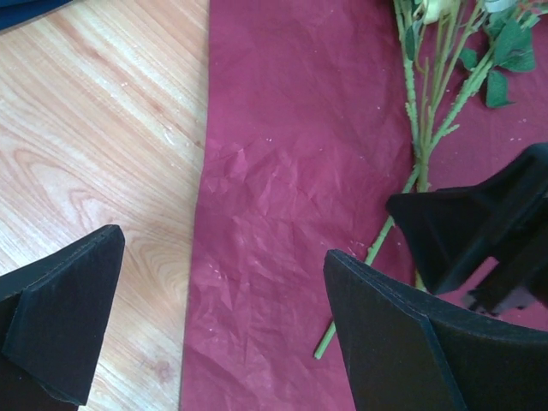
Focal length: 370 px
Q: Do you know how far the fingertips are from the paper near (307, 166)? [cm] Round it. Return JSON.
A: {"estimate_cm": 15}
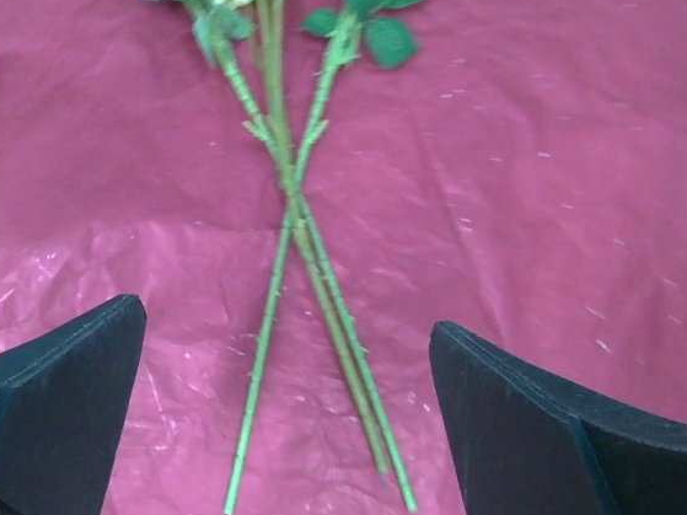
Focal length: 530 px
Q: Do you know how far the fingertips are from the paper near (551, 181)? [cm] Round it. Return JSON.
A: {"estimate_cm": 25}
